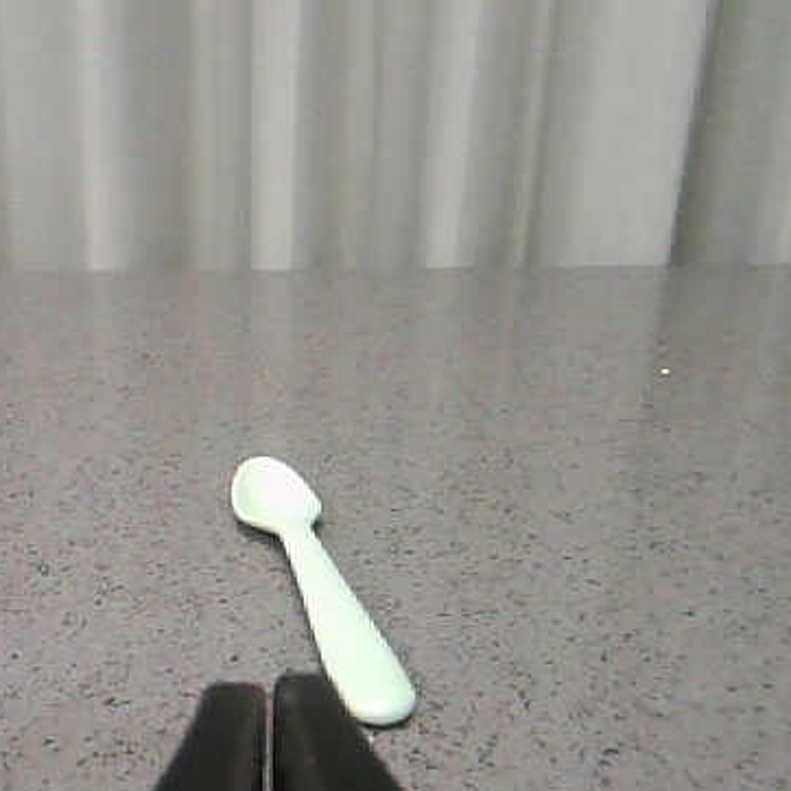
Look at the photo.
Q1. What distance is the spoon from the robot's fingertips? In meters, please.
A1. Roughly 0.280 m

